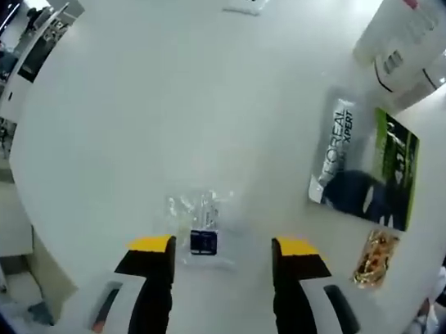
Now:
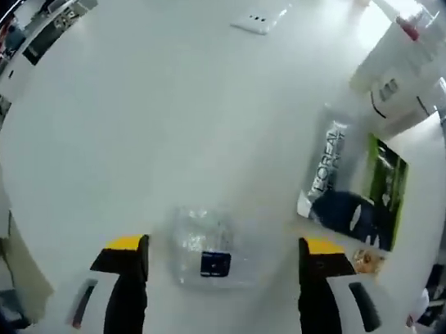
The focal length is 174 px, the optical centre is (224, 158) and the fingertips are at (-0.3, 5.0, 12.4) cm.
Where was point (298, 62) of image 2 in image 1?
[294, 37]
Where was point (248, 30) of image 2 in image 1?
[240, 12]
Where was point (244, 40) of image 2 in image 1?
[238, 22]
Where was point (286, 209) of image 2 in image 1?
[298, 195]
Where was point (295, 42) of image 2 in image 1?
[290, 19]
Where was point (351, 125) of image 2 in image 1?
[357, 102]
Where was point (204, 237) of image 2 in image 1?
[193, 216]
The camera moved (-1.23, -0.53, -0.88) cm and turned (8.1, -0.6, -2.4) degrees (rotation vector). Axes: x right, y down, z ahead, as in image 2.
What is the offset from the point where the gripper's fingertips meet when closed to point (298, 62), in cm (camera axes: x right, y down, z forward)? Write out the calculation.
Same point in image 1: (294, 37)
Lens distortion: too large to triangulate
Depth ≈ 16.8 cm
Right of the camera ≈ 8.7 cm
Down from the camera ≈ -11.2 cm
From the fingertips = (right, down, depth) - fingertips = (8.7, -11.2, 16.8) - (-0.3, 5.0, 12.4) = (9.0, -16.2, 4.4) cm
Between the fingers? no
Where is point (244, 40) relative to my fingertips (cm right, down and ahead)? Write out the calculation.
Same point in image 1: (238, 22)
Lens distortion: too large to triangulate
Depth ≈ 18.5 cm
Right of the camera ≈ 2.6 cm
Down from the camera ≈ -15.1 cm
From the fingertips = (right, down, depth) - fingertips = (2.6, -15.1, 18.5) - (-0.3, 5.0, 12.4) = (2.9, -20.1, 6.1) cm
Between the fingers? no
